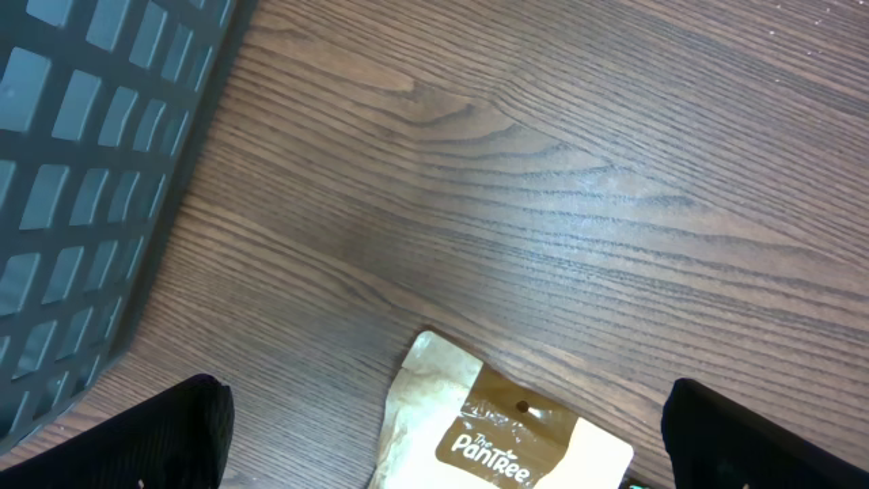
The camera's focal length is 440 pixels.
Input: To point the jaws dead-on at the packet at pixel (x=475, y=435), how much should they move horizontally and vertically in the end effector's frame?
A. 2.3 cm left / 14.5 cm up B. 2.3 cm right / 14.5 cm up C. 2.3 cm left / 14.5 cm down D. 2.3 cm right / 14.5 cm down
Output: D. 2.3 cm right / 14.5 cm down
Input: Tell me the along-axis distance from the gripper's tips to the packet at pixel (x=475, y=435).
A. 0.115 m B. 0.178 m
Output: A. 0.115 m
